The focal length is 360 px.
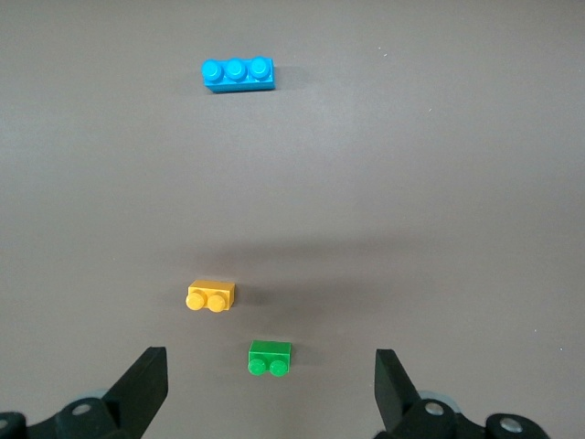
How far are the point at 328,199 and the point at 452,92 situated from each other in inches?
9.17

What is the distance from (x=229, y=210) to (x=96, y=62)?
28.9 cm

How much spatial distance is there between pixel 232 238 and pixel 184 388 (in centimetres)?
27.1

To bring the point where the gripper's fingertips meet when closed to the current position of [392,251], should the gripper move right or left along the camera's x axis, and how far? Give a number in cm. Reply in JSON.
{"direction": "right", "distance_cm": 15.9}

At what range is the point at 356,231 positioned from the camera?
0.538 metres

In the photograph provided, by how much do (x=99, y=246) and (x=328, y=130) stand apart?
0.398 meters

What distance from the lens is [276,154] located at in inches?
20.64

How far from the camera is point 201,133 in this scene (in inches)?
20.58

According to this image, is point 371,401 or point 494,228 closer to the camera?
point 494,228

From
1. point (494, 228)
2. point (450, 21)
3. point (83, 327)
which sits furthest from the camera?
point (83, 327)

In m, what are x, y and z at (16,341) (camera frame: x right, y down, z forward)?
(-0.462, 0.196, 0.583)

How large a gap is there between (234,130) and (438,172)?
1.007ft

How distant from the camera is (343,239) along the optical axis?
541 mm

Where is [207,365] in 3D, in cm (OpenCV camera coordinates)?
(-14.5, 23.3, 58.0)

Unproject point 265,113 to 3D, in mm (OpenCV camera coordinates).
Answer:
(-43, -160, 516)

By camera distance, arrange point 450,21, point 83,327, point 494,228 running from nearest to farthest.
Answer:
point 450,21 < point 494,228 < point 83,327

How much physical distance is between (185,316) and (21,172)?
33.5 centimetres

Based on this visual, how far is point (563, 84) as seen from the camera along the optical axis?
49.8cm

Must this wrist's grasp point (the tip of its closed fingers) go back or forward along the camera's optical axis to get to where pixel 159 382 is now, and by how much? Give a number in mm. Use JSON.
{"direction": "back", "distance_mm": 22}

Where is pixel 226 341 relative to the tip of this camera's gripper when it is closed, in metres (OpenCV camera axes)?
(-0.102, 0.129, 0.408)

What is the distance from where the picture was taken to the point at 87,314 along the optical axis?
572mm

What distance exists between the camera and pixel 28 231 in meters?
0.553

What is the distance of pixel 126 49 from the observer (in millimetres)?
508

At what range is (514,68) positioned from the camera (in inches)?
19.53

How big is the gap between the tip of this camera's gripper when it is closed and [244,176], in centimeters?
39.5

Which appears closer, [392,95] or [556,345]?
[392,95]
